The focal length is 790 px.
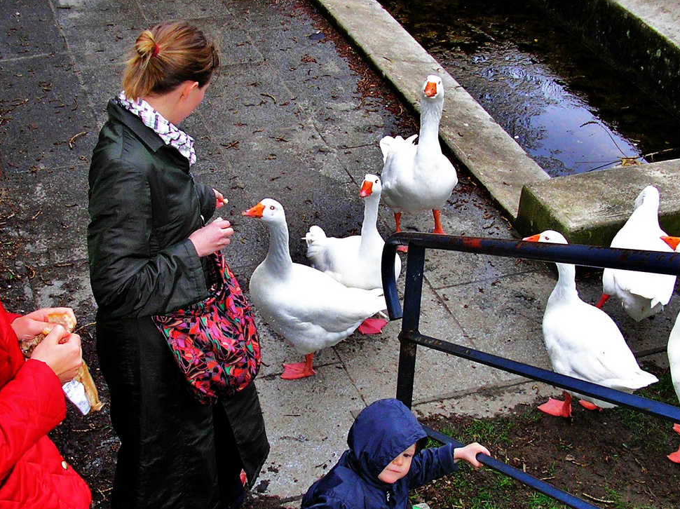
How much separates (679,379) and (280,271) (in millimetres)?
2105

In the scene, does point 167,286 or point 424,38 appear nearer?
point 167,286

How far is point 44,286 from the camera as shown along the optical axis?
4799mm

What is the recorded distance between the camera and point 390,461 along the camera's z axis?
2652 mm

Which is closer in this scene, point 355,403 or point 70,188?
point 355,403

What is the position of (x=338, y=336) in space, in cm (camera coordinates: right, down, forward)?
(-1, 44, 427)

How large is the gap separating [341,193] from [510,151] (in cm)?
139

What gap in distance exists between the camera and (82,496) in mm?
2035

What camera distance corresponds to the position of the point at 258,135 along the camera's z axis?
643 cm

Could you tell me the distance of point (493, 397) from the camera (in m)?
4.34

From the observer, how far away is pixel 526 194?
17.5ft

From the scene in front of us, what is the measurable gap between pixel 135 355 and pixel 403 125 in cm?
433

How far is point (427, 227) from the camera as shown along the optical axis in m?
5.72

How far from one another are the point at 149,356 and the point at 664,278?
3.11m

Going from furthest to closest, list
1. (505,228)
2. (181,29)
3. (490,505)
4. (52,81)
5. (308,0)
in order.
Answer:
(308,0)
(52,81)
(505,228)
(490,505)
(181,29)

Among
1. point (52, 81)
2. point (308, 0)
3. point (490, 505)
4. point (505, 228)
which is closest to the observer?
point (490, 505)

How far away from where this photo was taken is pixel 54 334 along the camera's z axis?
2026mm

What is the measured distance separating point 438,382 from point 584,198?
174 cm

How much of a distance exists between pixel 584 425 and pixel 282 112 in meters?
3.72

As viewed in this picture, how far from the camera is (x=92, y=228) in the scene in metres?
2.46

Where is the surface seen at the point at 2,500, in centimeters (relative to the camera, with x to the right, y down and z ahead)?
(-78, 57, 178)

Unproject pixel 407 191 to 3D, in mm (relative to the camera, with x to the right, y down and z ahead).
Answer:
(438, -407, 5206)

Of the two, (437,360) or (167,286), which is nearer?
(167,286)
